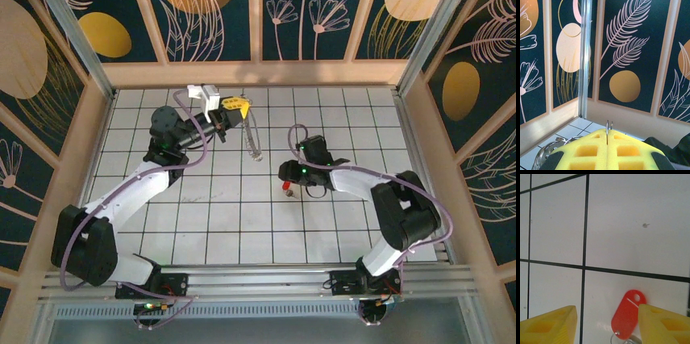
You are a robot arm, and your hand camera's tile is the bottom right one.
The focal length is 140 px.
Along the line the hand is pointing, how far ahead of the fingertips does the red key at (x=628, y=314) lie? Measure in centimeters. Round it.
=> about 2 cm
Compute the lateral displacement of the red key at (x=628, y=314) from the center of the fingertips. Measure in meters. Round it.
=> right: 0.02 m
